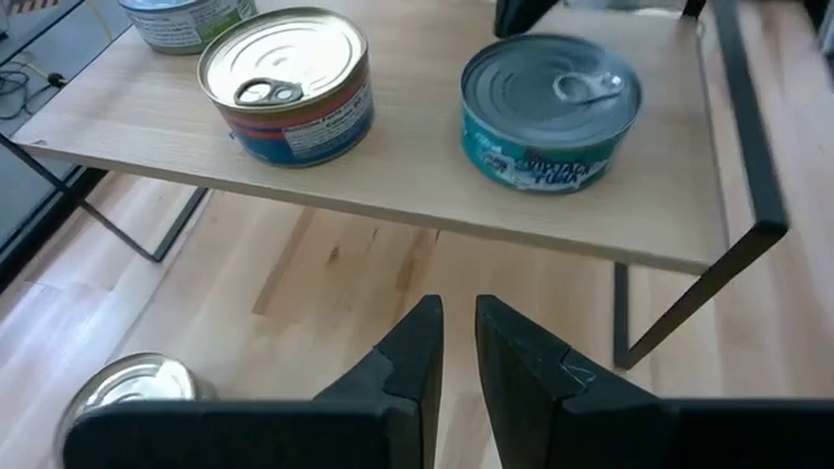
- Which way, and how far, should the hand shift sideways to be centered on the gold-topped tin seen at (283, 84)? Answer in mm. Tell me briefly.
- Approximately 76 millimetres to the left.
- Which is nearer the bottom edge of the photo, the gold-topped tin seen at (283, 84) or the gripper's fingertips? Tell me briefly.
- The gripper's fingertips are closer to the bottom edge than the gold-topped tin seen at (283, 84).
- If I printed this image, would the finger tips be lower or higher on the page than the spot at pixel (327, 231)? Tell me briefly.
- The finger tips are lower in the image.
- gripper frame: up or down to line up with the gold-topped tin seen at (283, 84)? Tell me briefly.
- It's up.
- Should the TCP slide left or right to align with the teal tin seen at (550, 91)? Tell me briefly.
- Right for the teal tin seen at (550, 91).
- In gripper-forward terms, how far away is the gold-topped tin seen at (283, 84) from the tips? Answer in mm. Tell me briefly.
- About 118 millimetres.
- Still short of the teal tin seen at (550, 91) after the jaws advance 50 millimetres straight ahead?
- yes
